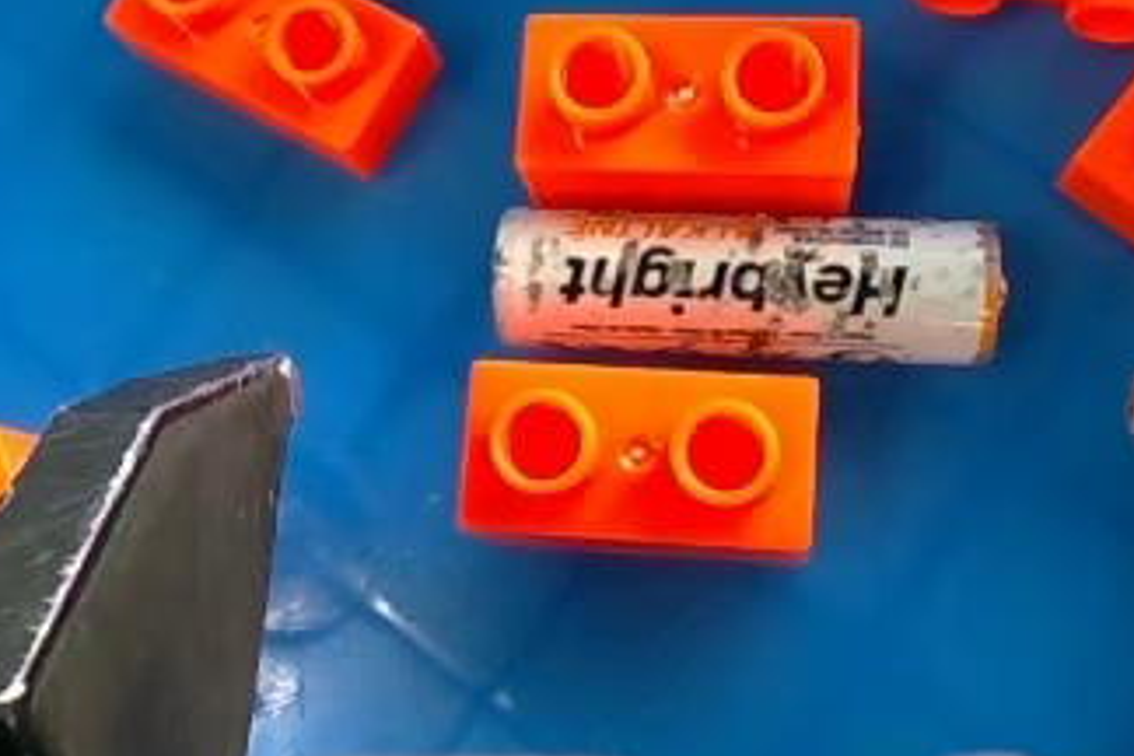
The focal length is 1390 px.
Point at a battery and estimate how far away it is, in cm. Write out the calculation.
Pixel: (747, 288)
Endpoints: (494, 279), (1002, 295)
Apparent size = √((1002 − 494)² + (295 − 279)²) = 508 px
True size ≈ 4.8 cm
Distance from the camera = focal length × true size / apparent size = 1390 × 4.8 / 508 = 13.1 cm
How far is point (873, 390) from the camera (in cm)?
13.9
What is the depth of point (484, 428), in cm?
12.5
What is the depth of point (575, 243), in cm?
13.3
